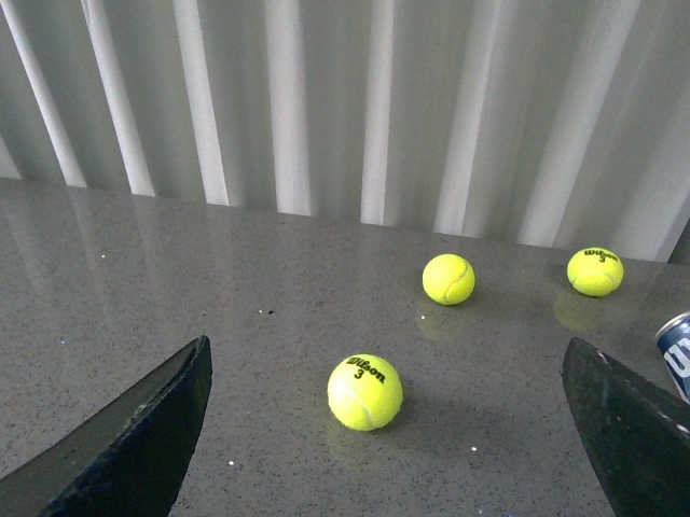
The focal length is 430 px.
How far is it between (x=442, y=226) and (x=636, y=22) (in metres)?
0.37

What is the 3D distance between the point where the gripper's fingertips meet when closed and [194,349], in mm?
42

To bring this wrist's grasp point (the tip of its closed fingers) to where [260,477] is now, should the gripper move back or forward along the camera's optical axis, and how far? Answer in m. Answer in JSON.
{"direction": "forward", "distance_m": 0.244}

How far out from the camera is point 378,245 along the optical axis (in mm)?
697

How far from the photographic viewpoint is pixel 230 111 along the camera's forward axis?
27.27 inches

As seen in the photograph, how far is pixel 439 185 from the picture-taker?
0.69 m

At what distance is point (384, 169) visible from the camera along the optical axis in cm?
69.5

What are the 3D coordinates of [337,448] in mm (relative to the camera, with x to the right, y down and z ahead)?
(-6, 159, 371)

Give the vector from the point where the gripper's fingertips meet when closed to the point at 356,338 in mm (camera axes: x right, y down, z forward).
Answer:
(5, 64, 395)

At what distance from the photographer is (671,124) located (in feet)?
1.94

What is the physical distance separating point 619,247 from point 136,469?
2.578 ft

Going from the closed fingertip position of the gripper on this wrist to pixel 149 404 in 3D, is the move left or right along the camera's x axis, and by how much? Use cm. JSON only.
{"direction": "left", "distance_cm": 4.3}

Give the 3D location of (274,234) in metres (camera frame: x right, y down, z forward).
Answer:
(-0.116, -0.051, 0.715)

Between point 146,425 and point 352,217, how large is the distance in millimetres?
692

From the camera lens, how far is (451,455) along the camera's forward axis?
1.220ft

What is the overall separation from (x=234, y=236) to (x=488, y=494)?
0.52 meters

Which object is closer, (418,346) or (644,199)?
(418,346)

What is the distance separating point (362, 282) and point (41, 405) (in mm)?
382

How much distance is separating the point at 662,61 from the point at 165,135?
749 mm

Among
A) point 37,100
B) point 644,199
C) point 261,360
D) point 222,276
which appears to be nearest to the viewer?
point 261,360

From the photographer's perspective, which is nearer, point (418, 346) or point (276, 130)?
point (418, 346)

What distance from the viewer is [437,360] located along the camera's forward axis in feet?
1.55

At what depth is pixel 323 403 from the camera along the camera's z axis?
41.3 centimetres

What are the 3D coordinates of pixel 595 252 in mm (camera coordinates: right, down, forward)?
(343, -17, 583)

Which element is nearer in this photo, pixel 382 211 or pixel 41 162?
pixel 382 211

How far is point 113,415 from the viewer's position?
0.07 m

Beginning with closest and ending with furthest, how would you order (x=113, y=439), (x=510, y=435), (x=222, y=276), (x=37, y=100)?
1. (x=113, y=439)
2. (x=510, y=435)
3. (x=222, y=276)
4. (x=37, y=100)
